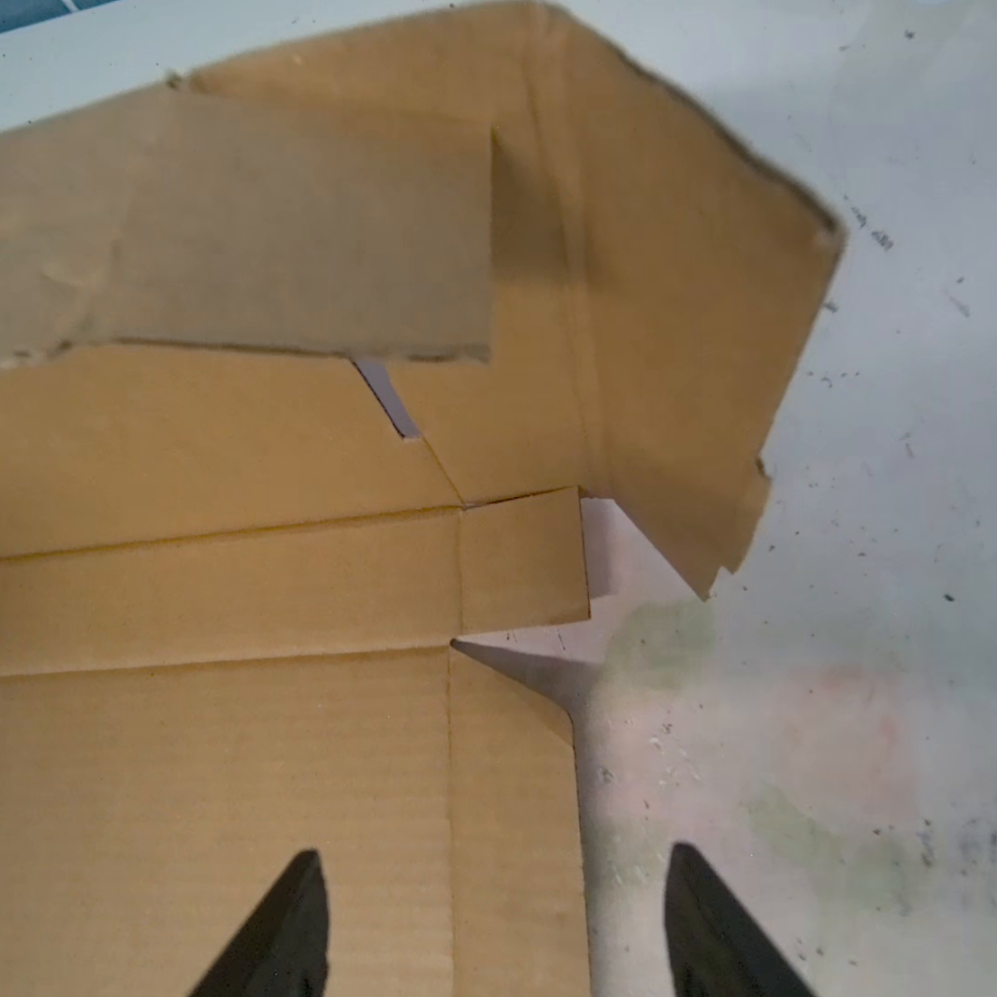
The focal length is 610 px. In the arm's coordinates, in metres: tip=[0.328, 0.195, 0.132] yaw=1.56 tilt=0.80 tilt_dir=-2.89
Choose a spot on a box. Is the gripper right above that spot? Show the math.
Box: at (139, 545)
Spot straight below the gripper: (571, 798)
Offset right in the image ~ -0.179 m
Offset up in the image ~ 0.092 m
Image right, in the arm's axes = (cos(yaw), sin(yaw)) = (cos(1.56), sin(1.56)) = (0.011, 1.000)
Image up, in the arm's axes = (-sin(yaw), cos(yaw)) = (-1.000, 0.011)
Move = offset right * image right + offset up * image up = -0.179 * (0.011, 1.000) + 0.092 * (-1.000, 0.011) = (-0.094, -0.178) m
New position = tip + move = (0.328, 0.195) + (-0.094, -0.178) = (0.234, 0.017) m
Length of the move = sqrt((-0.094)**2 + (-0.178)**2) = 0.201 m
Lined up (within 0.02 m)? 0.201 >= 0.02, so no
